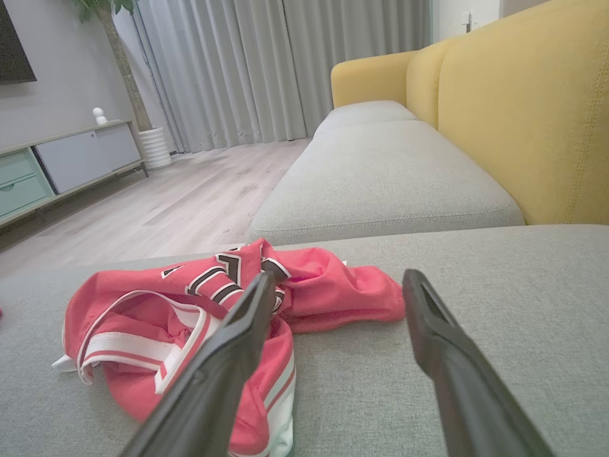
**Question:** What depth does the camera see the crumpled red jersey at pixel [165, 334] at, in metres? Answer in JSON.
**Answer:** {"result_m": 0.264}

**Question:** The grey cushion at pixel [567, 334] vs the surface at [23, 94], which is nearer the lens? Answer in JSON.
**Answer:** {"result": "grey cushion at pixel [567, 334]"}

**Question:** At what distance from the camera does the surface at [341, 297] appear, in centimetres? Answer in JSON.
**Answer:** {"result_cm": 26.3}

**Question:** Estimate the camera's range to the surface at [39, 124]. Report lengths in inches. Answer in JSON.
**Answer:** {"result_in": 98.6}

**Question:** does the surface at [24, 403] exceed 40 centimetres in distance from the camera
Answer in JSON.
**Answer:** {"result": false}

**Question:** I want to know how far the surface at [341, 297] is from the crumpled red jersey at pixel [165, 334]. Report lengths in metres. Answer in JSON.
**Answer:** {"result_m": 0.147}

